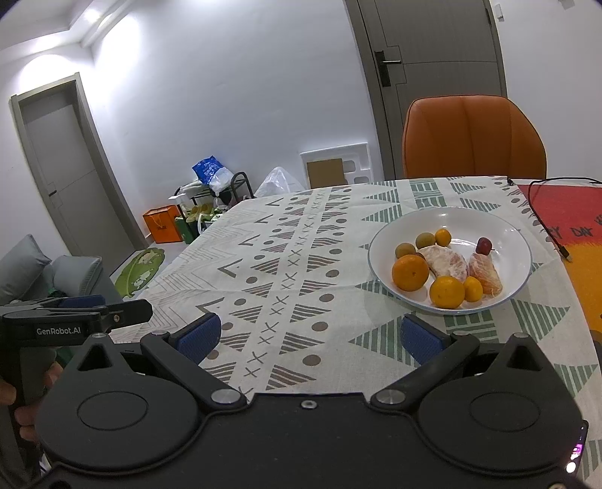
Question: What's the distance from my viewpoint to the surface at <518, 323>? Use centimeters. Number only.
Answer: 22.8

Question: How far into the scene is the surface at <488, 65>, counting from the camera? Use centimeters. Number only.
Answer: 114.2

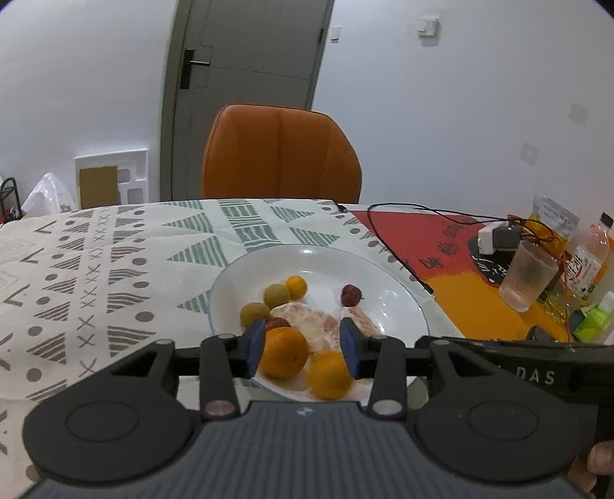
Question: What's the distance from my viewpoint to the surface at <322, 382>? Use centimeters. Number only.
Answer: 19.1

Question: How far into the scene is the surface at <342, 30>, counting from the camera? Use centimeters. Number only.
Answer: 120.2

